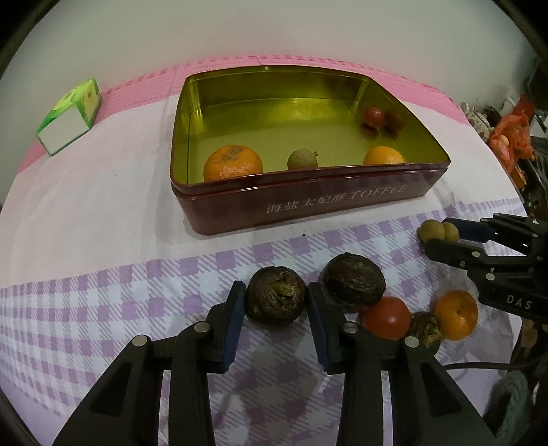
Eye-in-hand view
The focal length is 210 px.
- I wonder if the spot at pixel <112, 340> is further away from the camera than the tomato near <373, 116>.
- no
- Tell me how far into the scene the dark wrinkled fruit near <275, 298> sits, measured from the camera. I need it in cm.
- Close to 10.5 centimeters.
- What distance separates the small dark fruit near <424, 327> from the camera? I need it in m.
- 0.100 meters from the camera.
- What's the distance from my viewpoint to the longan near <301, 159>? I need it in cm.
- 15.0 centimeters.
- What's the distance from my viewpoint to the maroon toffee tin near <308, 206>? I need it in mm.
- Looks like 139 millimeters.
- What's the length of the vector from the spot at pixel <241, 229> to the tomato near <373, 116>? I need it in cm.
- Around 20.3 centimeters, point to point.
